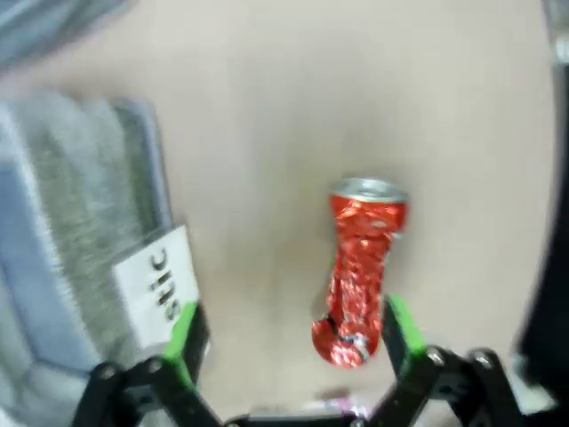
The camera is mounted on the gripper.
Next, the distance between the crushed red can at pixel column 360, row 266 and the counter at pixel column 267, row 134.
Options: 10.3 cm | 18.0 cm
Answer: 10.3 cm
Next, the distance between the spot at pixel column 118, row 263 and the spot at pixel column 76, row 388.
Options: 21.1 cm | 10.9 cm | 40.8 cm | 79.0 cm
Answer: 21.1 cm
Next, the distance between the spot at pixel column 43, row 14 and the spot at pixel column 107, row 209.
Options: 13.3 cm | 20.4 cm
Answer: 13.3 cm
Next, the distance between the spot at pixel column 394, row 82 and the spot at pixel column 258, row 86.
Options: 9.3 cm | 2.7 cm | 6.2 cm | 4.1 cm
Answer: 9.3 cm
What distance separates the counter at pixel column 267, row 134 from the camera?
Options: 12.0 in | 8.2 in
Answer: 8.2 in
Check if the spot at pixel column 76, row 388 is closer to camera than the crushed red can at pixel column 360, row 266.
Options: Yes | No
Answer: No
